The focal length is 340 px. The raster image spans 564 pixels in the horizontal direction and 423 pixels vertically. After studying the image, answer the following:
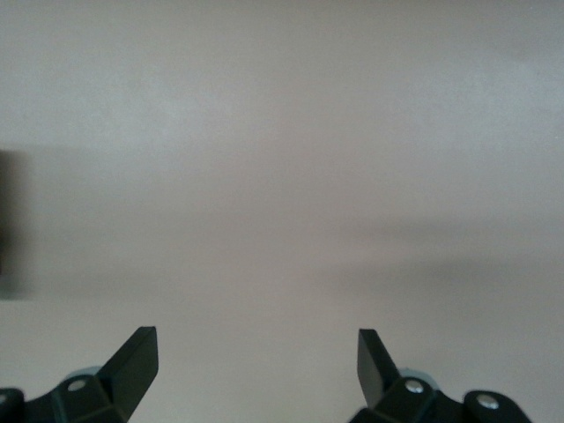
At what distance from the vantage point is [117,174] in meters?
0.54

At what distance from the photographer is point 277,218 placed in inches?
21.60

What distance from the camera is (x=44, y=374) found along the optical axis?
60.0cm

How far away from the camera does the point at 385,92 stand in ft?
1.69

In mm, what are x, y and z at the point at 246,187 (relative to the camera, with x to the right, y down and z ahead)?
(-60, -41, 542)

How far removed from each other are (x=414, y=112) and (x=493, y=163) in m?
0.15

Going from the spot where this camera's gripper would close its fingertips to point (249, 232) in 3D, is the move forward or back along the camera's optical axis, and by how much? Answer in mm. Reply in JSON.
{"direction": "forward", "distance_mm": 389}

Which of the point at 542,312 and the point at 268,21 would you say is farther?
the point at 542,312

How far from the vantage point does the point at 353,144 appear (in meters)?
0.53

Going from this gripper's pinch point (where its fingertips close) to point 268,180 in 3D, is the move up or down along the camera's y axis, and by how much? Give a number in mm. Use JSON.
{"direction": "up", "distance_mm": 111}

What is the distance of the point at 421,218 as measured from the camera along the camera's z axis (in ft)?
1.79

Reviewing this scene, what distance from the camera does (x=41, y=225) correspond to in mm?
557

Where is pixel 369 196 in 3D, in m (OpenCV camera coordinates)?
(0.135, -0.027, 0.541)

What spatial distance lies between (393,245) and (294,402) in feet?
1.08

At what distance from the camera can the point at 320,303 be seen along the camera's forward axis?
1.872ft

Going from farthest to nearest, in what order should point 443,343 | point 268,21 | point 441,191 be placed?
point 443,343 → point 441,191 → point 268,21

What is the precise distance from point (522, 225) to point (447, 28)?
32.8 cm

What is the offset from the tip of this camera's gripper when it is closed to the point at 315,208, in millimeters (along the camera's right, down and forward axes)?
(61, -67, 381)

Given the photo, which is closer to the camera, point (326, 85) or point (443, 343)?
point (326, 85)

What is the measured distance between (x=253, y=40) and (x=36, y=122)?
36.3 centimetres

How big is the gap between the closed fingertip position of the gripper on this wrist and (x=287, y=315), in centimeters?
42.6

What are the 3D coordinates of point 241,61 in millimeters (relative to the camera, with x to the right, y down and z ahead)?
(-65, -228, 511)

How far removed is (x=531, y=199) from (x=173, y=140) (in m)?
0.57

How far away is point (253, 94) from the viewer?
51.9cm

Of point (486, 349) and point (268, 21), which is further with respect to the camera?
point (486, 349)

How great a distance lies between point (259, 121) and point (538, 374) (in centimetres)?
63.9

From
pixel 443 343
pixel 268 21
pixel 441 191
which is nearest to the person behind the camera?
pixel 268 21
